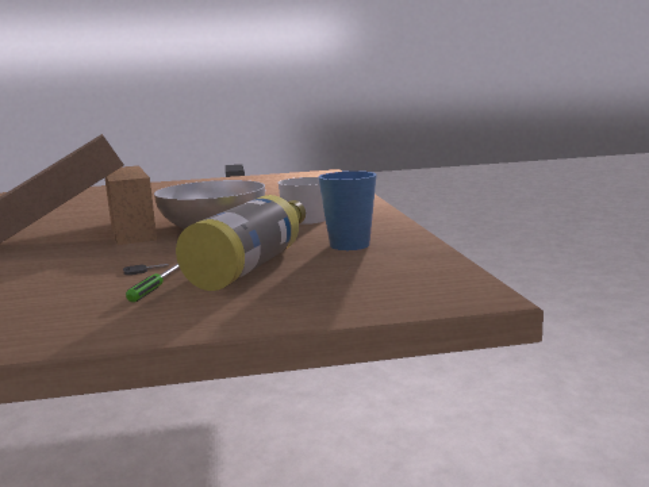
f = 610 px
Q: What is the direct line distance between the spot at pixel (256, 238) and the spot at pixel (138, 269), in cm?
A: 14
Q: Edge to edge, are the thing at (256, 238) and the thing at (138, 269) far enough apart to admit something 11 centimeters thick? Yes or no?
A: No.
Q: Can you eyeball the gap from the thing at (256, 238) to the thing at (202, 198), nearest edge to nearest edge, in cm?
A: 6
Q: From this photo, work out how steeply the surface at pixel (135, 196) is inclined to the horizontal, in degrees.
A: 90
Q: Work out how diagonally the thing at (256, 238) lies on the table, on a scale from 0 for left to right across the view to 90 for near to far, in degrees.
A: 68
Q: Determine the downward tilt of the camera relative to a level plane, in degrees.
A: 15
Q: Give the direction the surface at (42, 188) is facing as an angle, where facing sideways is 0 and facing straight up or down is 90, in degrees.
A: 0
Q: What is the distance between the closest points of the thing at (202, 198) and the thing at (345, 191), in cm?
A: 12
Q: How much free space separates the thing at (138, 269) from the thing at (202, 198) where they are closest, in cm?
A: 11
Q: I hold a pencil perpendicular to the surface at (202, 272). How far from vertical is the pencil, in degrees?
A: 90
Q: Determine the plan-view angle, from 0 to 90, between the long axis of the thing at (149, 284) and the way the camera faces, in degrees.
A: 14
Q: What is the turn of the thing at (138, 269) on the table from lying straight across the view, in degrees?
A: 20
